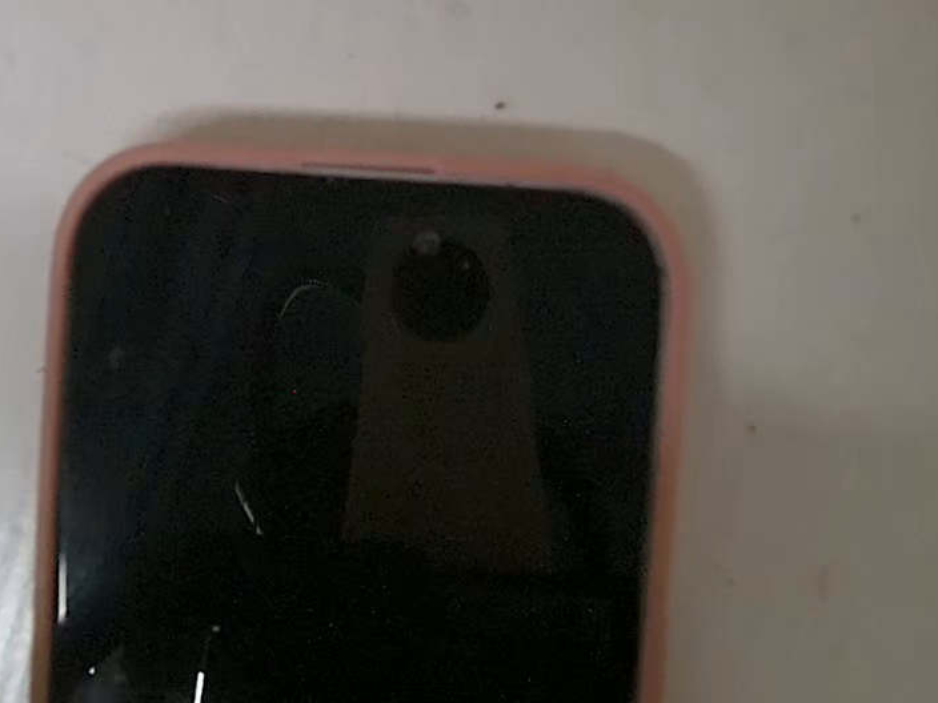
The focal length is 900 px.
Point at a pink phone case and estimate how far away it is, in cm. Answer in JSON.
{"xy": [355, 589], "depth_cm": 10.6}
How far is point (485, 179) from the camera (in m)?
0.103
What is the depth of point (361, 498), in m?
0.106
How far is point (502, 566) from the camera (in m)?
0.105
